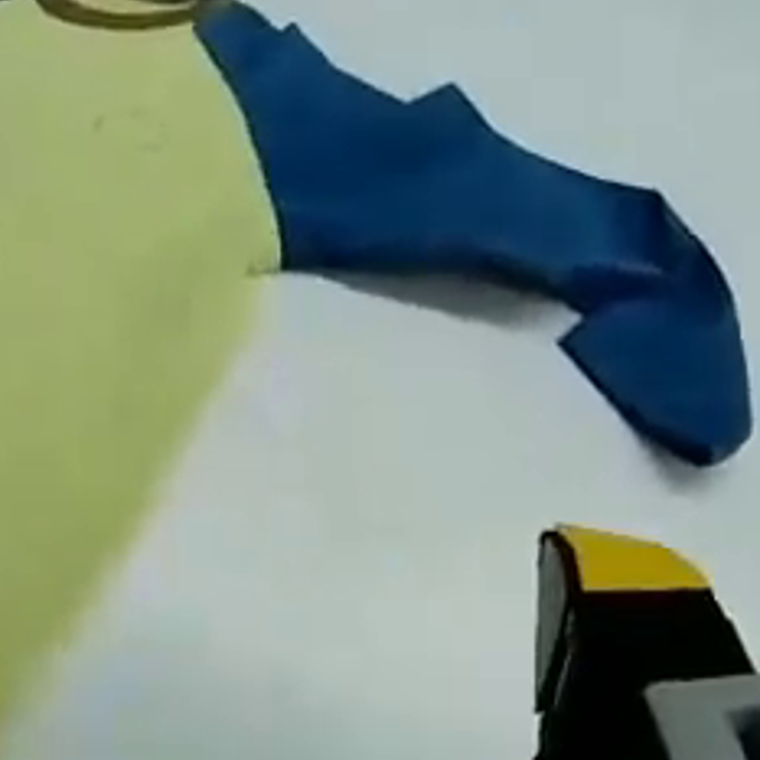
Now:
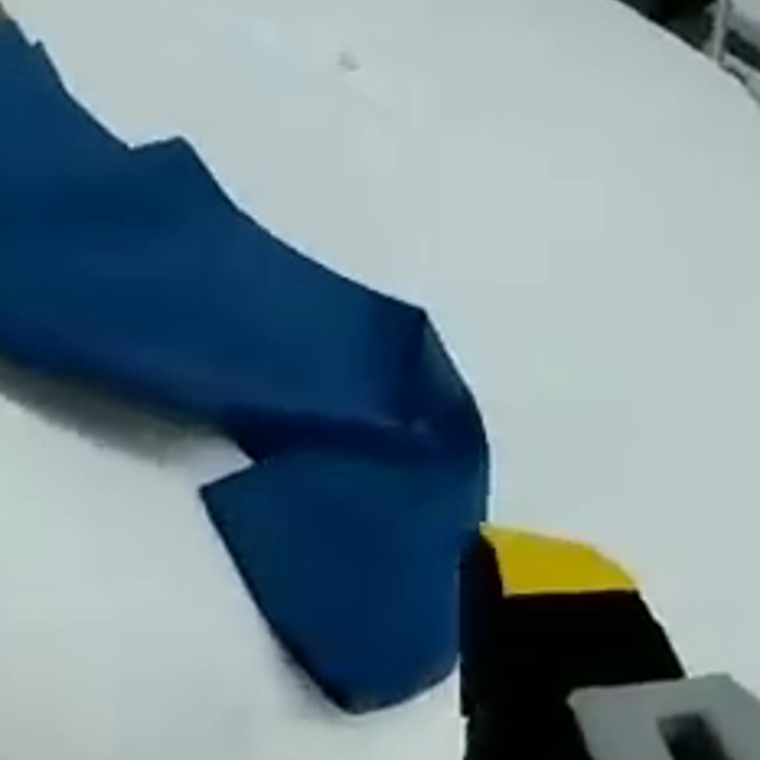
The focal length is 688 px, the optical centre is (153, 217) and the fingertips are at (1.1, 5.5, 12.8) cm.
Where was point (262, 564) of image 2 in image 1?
[618, 383]
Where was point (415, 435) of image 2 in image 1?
[680, 279]
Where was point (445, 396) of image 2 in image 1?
[687, 249]
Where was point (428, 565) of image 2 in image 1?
[721, 361]
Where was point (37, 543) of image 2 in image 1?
[470, 402]
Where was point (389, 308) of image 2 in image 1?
[633, 193]
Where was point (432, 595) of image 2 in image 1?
[731, 376]
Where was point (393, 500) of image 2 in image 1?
[681, 324]
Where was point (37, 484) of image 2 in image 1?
[453, 361]
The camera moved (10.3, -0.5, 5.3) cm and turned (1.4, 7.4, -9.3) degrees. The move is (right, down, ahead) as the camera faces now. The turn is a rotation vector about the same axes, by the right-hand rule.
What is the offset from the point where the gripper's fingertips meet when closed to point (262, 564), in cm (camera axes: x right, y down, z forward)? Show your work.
Same point in image 1: (618, 383)
Lens distortion: too large to triangulate
Depth by eye ≈ 17.5 cm
Right of the camera ≈ 3.1 cm
Down from the camera ≈ 9.8 cm
Offset = (right, down, depth) - fingertips = (3.1, 9.8, 17.5) - (1.1, 5.5, 12.8) = (2.0, 4.3, 4.7) cm
Would the fingertips close on that exact spot? no
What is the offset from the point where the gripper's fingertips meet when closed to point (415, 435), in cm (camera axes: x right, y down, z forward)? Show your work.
Same point in image 1: (680, 279)
Lens distortion: too large to triangulate
Depth by eye ≈ 20.8 cm
Right of the camera ≈ 8.7 cm
Down from the camera ≈ 7.2 cm
Offset = (right, down, depth) - fingertips = (8.7, 7.2, 20.8) - (1.1, 5.5, 12.8) = (7.6, 1.7, 8.0) cm
Would the fingertips close on that exact spot? no
